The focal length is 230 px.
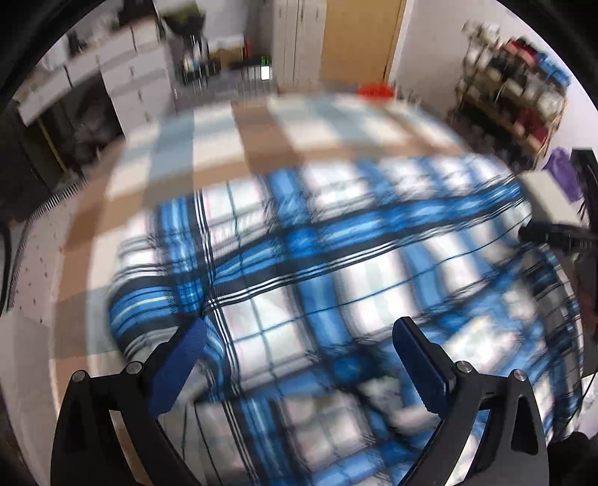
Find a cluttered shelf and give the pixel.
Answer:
(516, 97)

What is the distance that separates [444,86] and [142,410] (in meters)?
1.980

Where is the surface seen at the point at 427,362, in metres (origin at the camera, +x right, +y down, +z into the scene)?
(0.048, 0.040, 0.070)

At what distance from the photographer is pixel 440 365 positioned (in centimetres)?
6.5

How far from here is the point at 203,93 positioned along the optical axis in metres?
0.768

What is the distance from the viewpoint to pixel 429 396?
6.3 cm

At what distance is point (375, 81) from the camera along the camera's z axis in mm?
1574

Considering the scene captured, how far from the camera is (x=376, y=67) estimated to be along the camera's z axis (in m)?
1.441

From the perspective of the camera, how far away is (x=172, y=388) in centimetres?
6.6

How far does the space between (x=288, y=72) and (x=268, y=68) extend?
0.894 feet

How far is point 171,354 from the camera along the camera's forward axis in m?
0.073

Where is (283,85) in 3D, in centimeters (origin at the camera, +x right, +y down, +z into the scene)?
(-8.1, -96.3, 104.0)

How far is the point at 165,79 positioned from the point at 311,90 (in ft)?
2.639

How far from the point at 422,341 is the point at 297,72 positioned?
4.593 feet

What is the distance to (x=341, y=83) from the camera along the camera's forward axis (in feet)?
5.049

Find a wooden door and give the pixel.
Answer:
(359,41)

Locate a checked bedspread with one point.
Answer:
[224,150]
